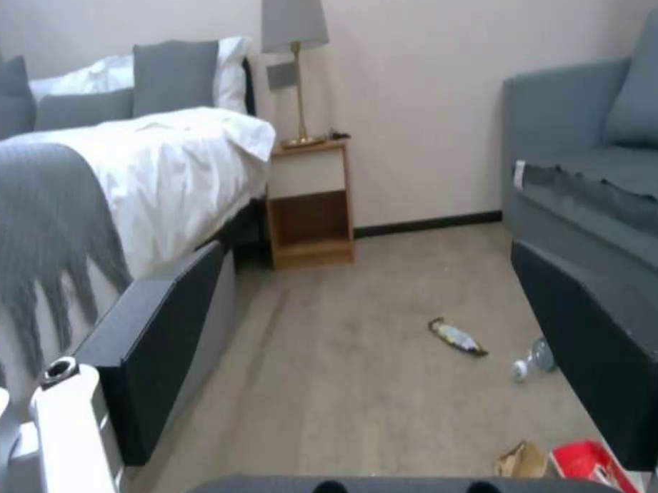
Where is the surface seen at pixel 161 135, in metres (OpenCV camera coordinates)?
(-0.459, -0.230, 0.962)

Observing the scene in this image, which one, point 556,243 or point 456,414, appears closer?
point 456,414

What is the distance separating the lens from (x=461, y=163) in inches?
74.38

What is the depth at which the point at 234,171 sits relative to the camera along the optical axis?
1302mm

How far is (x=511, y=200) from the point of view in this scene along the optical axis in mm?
1689

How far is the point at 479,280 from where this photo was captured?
54.07 inches

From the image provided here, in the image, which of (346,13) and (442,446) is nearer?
(442,446)

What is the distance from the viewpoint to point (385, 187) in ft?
6.41

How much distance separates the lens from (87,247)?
588mm

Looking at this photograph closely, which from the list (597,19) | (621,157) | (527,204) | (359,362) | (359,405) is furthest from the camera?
(597,19)

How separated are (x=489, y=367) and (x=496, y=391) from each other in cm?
8.0

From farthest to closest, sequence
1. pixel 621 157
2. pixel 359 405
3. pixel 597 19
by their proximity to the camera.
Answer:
pixel 597 19 → pixel 621 157 → pixel 359 405

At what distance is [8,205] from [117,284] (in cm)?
18.9

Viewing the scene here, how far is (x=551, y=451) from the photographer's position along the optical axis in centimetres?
65.8

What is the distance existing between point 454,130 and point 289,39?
3.074 ft

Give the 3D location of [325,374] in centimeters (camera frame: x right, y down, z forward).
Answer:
(-1.0, 27.6, 100.4)

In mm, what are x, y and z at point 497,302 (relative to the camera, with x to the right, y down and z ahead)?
(591, 148, 1206)

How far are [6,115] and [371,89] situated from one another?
5.548 feet

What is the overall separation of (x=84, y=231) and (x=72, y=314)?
108mm

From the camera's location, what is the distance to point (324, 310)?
133.0cm

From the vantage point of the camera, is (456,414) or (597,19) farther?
(597,19)

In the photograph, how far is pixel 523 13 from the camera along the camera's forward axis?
170.6 cm

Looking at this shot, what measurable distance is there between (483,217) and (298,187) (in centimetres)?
106.1
